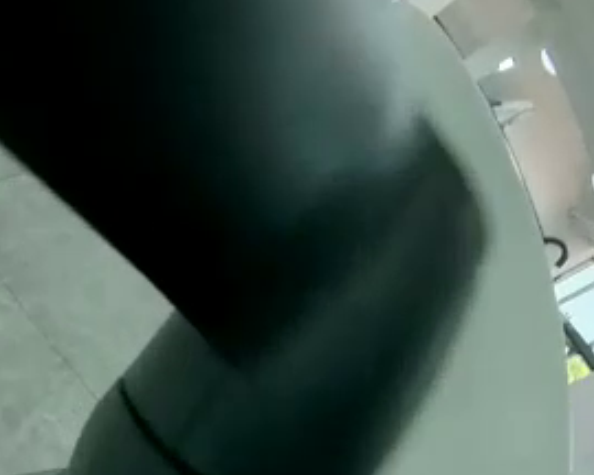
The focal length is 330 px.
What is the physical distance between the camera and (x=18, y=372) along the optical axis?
0.250 metres

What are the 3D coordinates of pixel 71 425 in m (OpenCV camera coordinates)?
(-0.243, 0.207, 0.272)

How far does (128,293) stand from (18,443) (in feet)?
0.914

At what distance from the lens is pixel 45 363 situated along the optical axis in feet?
0.928

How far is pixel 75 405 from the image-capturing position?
29.0 centimetres

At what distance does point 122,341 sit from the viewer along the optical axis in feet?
1.320

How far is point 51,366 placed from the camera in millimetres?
289

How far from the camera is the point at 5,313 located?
0.270 meters

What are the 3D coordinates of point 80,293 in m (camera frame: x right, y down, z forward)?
(-0.288, 0.068, 0.380)

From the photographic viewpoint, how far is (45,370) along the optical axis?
0.915ft

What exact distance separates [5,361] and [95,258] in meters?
0.218

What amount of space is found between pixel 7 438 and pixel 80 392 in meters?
0.106

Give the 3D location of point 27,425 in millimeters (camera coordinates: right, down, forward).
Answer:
(-268, 188, 228)

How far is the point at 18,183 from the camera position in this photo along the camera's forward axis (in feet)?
1.228

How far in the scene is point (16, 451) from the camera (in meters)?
0.203
